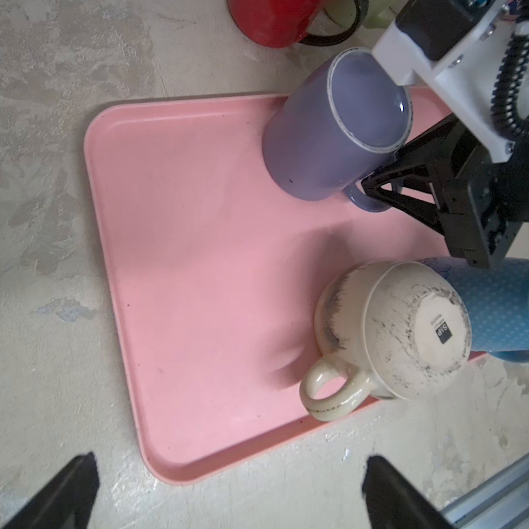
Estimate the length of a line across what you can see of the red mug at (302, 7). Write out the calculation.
Physical size: about 11.9 cm
Edge pixels: (228, 7), (367, 7)
Size in the image = 367 - 228 = 139 px
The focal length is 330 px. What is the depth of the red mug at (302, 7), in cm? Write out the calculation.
Depth = focal length * physical size / size in the image = 330 * 11.9 / 139 = 28.3 cm
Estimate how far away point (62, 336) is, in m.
0.238
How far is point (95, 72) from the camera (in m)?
0.268
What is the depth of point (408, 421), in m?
0.314
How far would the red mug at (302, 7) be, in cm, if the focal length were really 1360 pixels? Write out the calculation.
Depth = focal length * physical size / size in the image = 1360 * 11.9 / 139 = 116.4 cm
